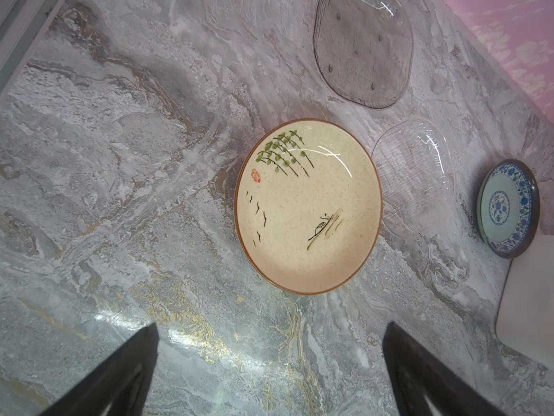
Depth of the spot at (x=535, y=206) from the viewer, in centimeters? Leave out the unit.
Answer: 42
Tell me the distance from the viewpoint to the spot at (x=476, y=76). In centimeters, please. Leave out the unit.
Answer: 38
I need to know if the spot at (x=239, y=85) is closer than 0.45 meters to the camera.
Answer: yes
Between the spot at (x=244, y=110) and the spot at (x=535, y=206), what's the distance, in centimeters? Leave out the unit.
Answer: 52
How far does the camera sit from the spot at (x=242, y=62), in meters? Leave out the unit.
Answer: 0.25
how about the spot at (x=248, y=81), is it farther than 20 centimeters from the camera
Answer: yes
